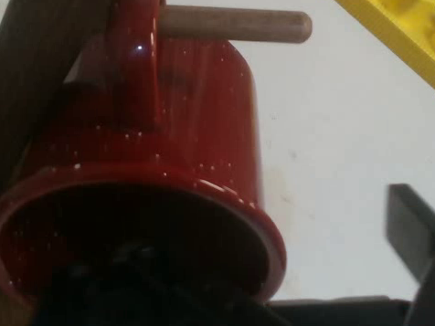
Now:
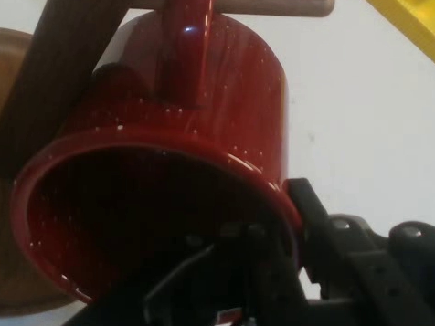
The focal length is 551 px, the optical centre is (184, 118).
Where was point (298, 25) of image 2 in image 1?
hidden
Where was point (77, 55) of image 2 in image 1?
[31, 79]
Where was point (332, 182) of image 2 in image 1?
[315, 200]
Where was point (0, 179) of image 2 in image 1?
out of view
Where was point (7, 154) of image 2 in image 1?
out of view
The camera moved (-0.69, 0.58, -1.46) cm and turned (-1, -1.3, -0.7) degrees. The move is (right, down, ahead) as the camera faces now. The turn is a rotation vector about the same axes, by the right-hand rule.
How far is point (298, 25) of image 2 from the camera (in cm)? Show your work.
Same point in image 1: hidden, so can't triangulate
Depth by eye ≈ 47.2 cm
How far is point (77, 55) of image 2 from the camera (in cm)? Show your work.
Same point in image 1: (31, 79)
Lens distortion: small
Without the rotation = (31, 79) rotated by (1, 1.3, 0.7) degrees = (45, 68)
Parallax in x = 45 − 77 = -32 px
Pixels from centre = 45 − 184 = -139 px
Depth = (focal length × move right − pixels from centre × move ahead) ÷ parallax = (551 × (-0.69) − (-139) × (-1.46)) ÷ (-32) = (-380.19 − 202.94) ÷ (-32) = -583.13 ÷ (-32) = 18.2 cm
